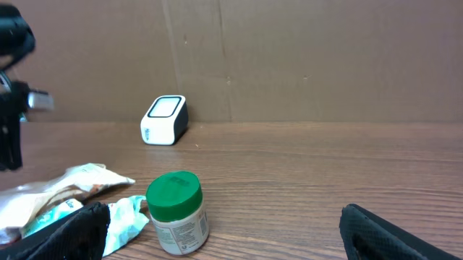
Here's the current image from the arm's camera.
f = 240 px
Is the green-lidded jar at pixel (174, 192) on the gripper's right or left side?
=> left
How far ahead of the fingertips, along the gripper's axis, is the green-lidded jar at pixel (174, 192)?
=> 14.7 cm
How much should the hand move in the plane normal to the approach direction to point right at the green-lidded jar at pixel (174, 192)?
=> left 6.5 cm, down 11.1 cm
